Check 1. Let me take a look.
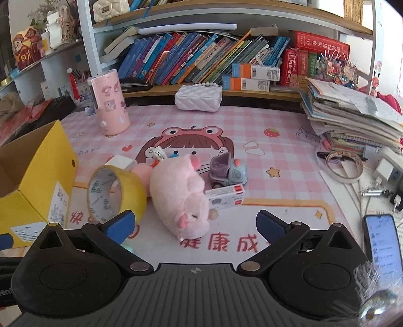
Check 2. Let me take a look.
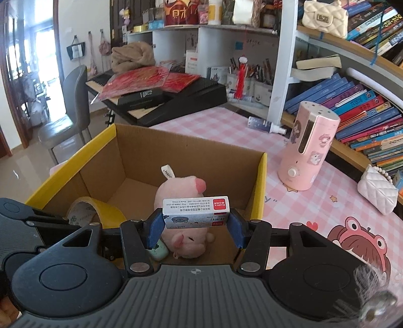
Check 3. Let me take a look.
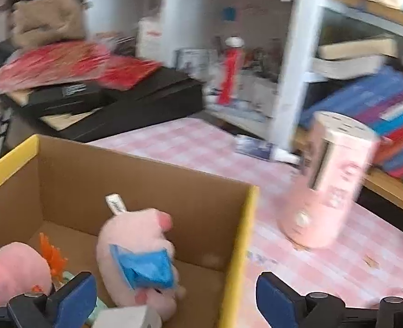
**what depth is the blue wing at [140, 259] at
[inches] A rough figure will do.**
Around 10 in

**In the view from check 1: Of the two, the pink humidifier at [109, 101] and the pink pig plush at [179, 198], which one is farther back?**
The pink humidifier

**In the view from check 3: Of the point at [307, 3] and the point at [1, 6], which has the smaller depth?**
The point at [307, 3]

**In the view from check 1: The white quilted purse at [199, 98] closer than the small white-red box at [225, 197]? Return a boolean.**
False

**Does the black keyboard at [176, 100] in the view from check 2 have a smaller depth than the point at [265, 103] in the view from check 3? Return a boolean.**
True

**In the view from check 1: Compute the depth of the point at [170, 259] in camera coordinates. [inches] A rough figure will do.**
Around 8 in

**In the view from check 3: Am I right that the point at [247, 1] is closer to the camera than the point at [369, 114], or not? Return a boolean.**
False

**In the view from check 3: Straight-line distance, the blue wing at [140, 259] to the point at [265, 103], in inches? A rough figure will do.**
Around 24 in

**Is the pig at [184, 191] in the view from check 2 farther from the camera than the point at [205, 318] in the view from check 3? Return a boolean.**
False

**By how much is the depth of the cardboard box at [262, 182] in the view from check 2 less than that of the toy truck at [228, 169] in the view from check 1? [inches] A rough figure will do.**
3 in

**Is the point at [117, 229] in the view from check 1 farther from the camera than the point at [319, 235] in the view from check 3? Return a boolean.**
False

